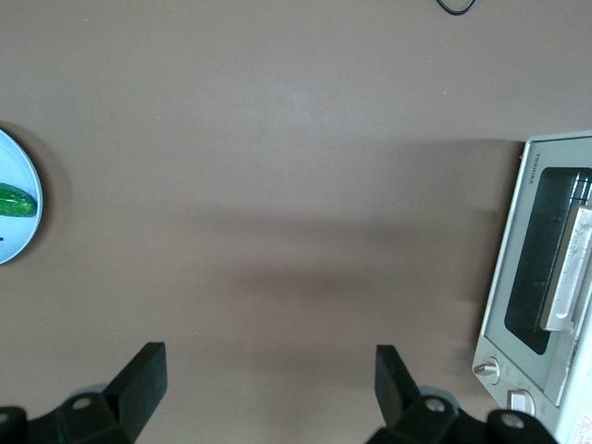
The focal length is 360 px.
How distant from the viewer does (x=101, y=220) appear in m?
0.549

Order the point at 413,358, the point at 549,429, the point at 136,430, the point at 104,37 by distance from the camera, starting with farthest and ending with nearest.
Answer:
the point at 413,358
the point at 104,37
the point at 549,429
the point at 136,430

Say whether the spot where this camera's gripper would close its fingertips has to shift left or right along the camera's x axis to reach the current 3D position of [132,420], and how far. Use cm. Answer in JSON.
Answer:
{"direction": "left", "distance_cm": 4.3}

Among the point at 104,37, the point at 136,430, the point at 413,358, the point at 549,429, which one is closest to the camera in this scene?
the point at 136,430

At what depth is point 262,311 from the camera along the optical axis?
0.571 meters

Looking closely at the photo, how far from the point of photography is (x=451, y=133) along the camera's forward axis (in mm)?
523

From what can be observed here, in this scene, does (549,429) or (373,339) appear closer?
(549,429)

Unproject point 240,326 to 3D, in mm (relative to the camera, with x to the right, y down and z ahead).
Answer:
(-97, 169, 576)

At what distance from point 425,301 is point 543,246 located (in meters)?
0.184

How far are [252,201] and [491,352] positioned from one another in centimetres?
41.5

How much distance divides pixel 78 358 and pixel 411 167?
0.620 m

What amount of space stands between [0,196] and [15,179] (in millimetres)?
33

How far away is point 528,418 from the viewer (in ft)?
0.291

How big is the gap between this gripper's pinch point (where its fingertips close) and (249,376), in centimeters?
48.6

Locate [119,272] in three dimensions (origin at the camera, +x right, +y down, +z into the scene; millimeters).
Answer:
(-286, 79, 562)

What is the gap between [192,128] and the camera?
52.5cm

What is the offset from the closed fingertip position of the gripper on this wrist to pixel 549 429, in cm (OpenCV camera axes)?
(28.2, 17.3, 23.1)

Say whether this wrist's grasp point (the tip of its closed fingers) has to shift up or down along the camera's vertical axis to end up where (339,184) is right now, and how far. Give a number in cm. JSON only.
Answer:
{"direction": "up", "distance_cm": 11.1}

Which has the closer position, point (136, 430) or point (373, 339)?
point (136, 430)

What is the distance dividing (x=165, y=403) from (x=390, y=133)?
0.574 m

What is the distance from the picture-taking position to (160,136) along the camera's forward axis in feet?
1.728

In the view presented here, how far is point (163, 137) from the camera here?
20.74 inches

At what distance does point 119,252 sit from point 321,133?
36.2cm

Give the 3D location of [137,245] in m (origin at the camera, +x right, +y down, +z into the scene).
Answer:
(-0.254, 0.036, 0.555)

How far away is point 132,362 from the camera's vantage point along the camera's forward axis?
118 millimetres

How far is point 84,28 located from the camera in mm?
503
